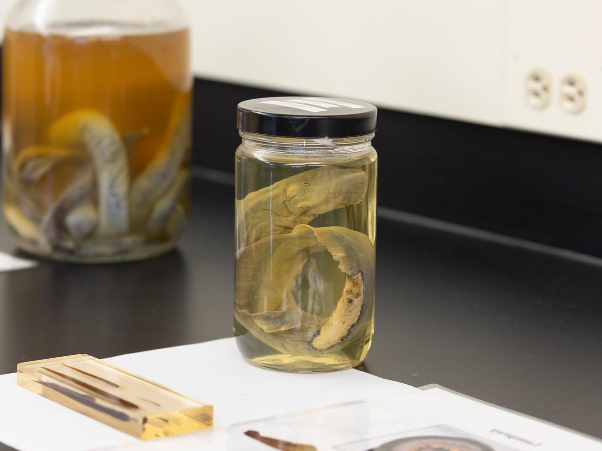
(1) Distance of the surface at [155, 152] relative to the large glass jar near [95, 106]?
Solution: ~6 cm
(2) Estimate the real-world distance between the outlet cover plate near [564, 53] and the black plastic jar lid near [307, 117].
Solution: ~39 cm
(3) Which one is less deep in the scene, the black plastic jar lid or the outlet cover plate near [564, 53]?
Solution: the black plastic jar lid
